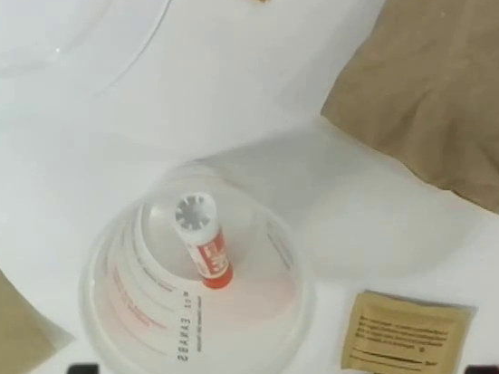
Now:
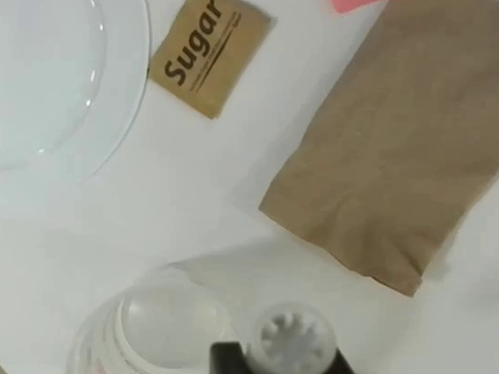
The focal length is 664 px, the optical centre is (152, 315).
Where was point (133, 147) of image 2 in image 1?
[168, 40]
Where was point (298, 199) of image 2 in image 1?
[367, 99]
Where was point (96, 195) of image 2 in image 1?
[126, 101]
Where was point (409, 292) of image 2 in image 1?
[497, 208]
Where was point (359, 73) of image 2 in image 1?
out of view
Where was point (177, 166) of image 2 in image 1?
[220, 62]
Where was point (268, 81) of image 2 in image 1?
out of view
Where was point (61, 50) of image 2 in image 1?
out of view
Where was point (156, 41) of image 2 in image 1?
out of view
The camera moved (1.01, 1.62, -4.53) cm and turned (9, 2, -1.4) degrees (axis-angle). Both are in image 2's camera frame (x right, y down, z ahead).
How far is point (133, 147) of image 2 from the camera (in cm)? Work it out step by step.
In image 1: (168, 40)
Lens distortion: small
Corrected for the turn = (168, 40) rotated by (-9, -2, 1.4) degrees = (150, 156)
Shift in x = 150 − 133 = 17 px
Pixels from centre = 150 − 152 = -2 px
Depth = (focal length × move right − pixels from centre × move ahead) ÷ shift = (664 × 1.01 − (-2) × (-4.53)) ÷ 17 = (670.64 − 9.06) ÷ 17 = 661.58 ÷ 17 = 38.9 cm
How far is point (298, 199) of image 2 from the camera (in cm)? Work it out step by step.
In image 1: (367, 99)
Lens distortion: small
Corrected for the turn = (367, 99) rotated by (-9, -2, 1.4) degrees = (338, 216)
Shift in x = 338 − 298 = 40 px
Pixels from centre = 338 − 152 = 186 px
Depth = (focal length × move right − pixels from centre × move ahead) ÷ shift = (664 × 1.01 − 186 × (-4.53)) ÷ 40 = (670.64 − (-842.58)) ÷ 40 = 1513.22 ÷ 40 = 37.8 cm
